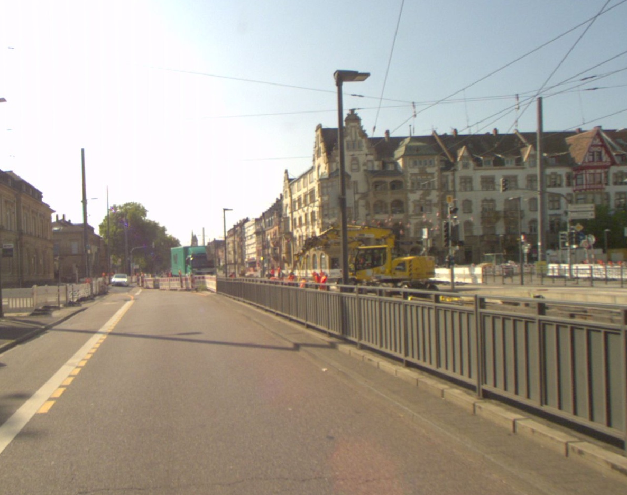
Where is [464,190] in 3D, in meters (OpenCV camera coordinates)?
(21.23, -8.54, 85.05)

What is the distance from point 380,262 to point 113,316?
52.0 feet

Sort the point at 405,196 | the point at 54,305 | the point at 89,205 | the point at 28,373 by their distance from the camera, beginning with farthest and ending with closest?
the point at 405,196, the point at 89,205, the point at 54,305, the point at 28,373

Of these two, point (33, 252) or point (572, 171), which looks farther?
point (572, 171)

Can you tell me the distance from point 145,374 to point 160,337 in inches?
169

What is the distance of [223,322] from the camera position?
562 inches

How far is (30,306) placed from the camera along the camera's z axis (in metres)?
16.0

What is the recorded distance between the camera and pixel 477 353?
500cm

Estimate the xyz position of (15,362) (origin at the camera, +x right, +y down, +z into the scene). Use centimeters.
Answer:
(-586, 228, 824)

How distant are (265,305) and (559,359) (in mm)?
10833

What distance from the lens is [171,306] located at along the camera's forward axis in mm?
20752

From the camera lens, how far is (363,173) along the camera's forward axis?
80.4m

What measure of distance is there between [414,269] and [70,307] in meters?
17.8

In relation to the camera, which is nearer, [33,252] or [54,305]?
[54,305]

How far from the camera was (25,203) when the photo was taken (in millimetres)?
45222

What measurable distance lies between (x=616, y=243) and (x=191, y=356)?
85.8 m

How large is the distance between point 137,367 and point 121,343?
3030mm

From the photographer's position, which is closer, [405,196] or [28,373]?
[28,373]

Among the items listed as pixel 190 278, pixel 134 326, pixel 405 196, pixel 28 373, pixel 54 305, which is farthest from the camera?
pixel 405 196

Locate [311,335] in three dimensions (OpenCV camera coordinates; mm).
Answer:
(-155, 1813, 10221)

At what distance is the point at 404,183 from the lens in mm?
80314

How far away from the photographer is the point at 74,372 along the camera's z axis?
24.3 ft

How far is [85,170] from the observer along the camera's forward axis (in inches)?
1650
